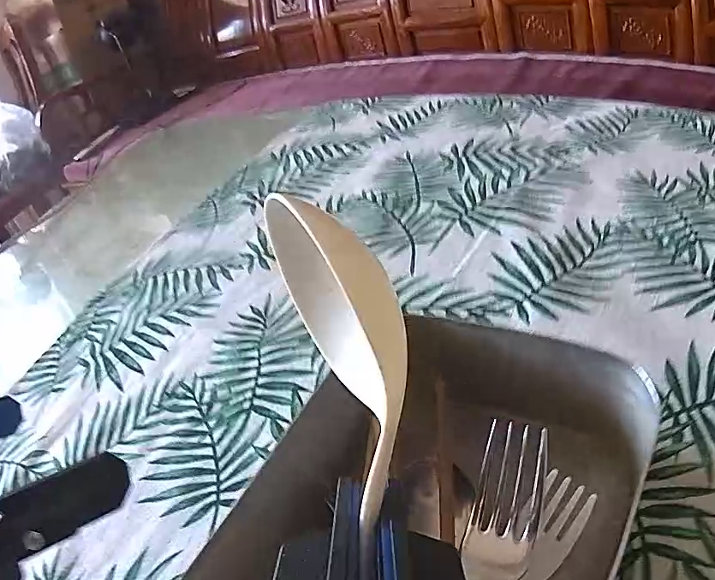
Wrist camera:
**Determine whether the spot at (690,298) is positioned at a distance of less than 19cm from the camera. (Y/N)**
N.

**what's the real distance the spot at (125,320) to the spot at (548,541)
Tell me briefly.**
About 34.2cm.

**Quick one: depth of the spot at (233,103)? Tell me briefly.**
About 129.1cm.

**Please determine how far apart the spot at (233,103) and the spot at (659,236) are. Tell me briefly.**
~120.7cm

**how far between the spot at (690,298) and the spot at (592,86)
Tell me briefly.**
69.3cm or so.

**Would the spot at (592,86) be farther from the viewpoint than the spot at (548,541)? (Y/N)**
Y.

